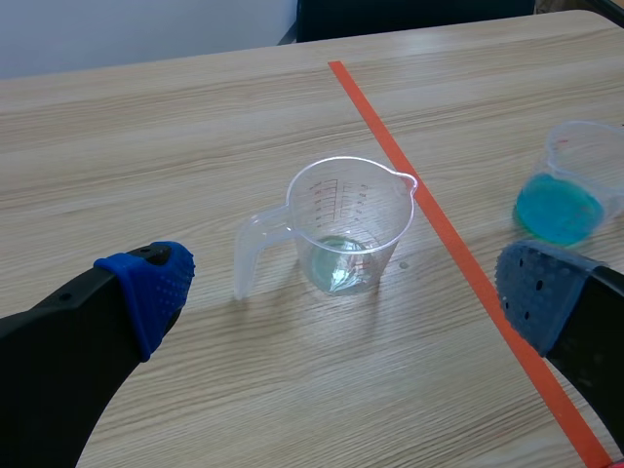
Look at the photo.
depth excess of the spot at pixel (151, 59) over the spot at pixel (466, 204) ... 55 centimetres.
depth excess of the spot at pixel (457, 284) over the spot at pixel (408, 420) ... 7 centimetres.
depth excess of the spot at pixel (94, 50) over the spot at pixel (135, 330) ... 72 centimetres.
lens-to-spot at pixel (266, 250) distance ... 35 centimetres.
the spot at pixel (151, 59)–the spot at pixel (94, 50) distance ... 17 centimetres.
